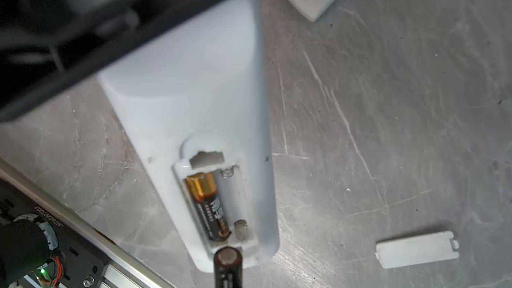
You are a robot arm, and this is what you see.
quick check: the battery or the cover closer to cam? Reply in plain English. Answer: Of the battery and the cover, the one in front from the camera's view is the battery.
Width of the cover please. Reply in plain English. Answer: Measured across, the cover comes to 0.024 m.
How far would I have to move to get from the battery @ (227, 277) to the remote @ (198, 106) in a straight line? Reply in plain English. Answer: distance from the battery to the remote is roughly 0.056 m
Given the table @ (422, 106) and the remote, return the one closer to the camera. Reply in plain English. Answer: The nearer to the camera, of the table and the remote, is the remote.
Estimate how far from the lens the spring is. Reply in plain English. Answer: The distance between the camera and the spring comes out to 0.090 m.
